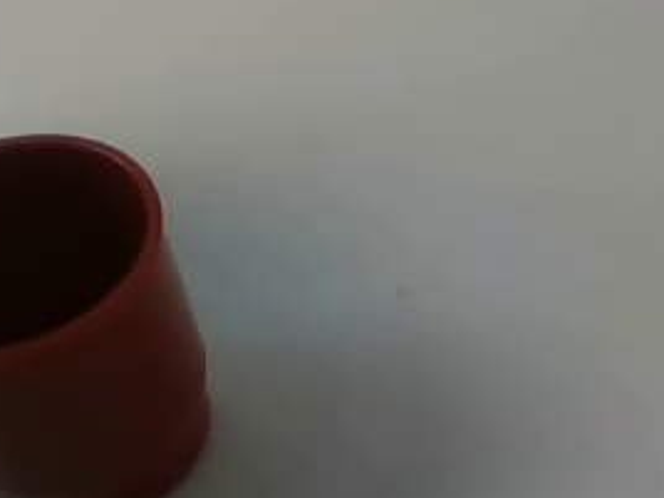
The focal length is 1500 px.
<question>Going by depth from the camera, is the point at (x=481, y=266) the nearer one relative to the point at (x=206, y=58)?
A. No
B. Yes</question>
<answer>B</answer>
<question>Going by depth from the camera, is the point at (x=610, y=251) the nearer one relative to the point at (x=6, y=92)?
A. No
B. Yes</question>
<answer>B</answer>
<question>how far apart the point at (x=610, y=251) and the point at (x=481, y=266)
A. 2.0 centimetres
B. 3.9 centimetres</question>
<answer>B</answer>
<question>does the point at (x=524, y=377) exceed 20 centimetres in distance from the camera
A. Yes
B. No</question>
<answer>A</answer>
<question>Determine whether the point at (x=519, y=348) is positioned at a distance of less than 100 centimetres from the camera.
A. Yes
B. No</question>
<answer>A</answer>
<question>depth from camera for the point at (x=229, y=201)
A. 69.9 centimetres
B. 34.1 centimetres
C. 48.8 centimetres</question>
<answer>C</answer>
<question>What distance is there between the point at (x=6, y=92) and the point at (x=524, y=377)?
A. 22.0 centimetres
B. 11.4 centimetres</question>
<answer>A</answer>
